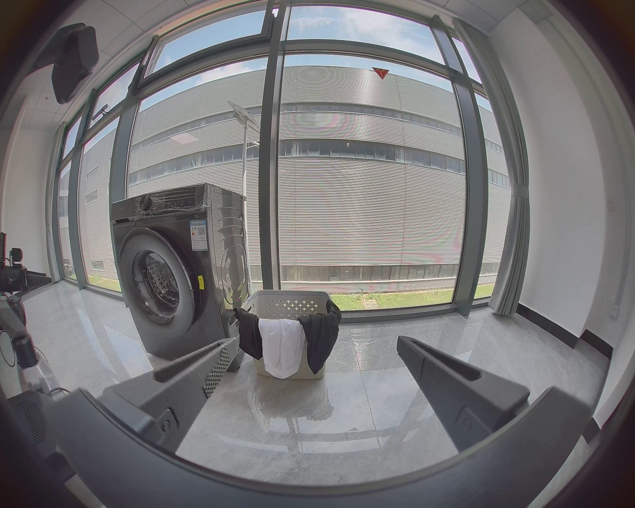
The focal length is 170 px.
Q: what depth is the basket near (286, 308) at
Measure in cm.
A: Somewhere near 88.5 cm.
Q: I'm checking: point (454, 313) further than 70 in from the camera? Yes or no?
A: no
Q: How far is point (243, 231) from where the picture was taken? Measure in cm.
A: It's 93.1 cm away.
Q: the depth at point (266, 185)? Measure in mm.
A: Maybe 913 mm.
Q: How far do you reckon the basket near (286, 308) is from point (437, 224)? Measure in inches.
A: Straight line: 46.9 in.
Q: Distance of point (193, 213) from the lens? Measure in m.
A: 0.531 m or so.
